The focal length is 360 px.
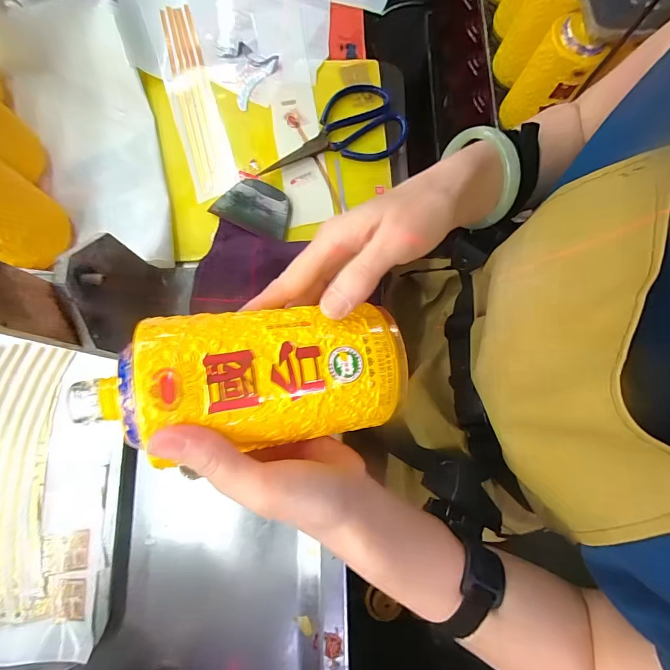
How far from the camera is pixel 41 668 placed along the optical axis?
300 millimetres

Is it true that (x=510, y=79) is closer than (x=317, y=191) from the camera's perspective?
No

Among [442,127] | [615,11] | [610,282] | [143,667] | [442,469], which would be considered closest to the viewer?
[610,282]

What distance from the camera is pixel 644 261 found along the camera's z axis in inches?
6.42

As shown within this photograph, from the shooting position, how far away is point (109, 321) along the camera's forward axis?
29.8 centimetres

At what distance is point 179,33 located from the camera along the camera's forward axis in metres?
0.444

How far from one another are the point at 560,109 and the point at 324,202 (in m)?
0.234

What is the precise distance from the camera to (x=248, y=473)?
182 mm

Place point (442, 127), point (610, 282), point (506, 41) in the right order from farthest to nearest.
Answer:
point (442, 127), point (506, 41), point (610, 282)

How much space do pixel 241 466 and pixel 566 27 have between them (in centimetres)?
69.6

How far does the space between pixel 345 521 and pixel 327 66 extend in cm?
48.4

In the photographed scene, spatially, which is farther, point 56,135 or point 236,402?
point 56,135

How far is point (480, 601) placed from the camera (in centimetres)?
22.9

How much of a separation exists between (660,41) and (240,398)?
370mm

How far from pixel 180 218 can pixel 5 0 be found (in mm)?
306

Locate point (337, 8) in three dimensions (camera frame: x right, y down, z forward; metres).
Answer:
(0.004, -0.414, 0.460)

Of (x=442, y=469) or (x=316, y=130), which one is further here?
(x=316, y=130)

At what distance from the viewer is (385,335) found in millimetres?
223

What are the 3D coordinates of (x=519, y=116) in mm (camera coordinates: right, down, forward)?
(305, -361, 601)

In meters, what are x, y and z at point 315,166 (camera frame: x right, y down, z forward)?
(-0.022, -0.189, 0.409)

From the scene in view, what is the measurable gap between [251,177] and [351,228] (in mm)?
237

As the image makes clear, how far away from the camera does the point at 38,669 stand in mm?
300

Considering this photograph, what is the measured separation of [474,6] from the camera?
78.8cm
